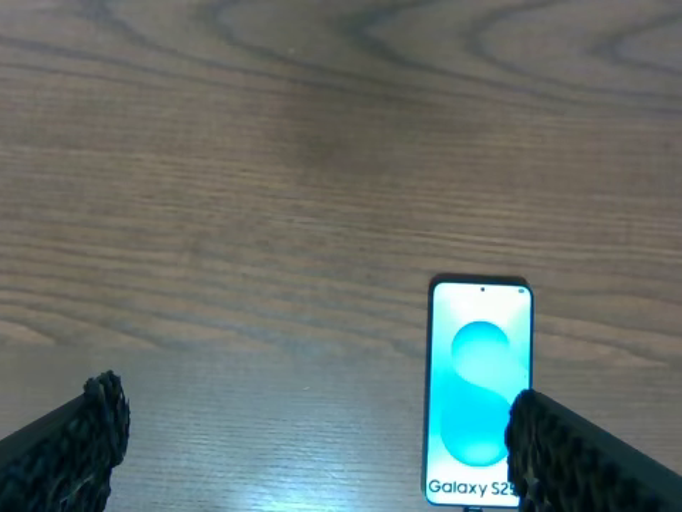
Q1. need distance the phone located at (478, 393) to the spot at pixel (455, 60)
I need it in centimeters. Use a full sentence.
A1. In the real scene, the phone located at (478, 393) and the spot at pixel (455, 60) are separated by 24.9 cm, point to point.

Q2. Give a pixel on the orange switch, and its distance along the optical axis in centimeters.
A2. I can't see the orange switch here.

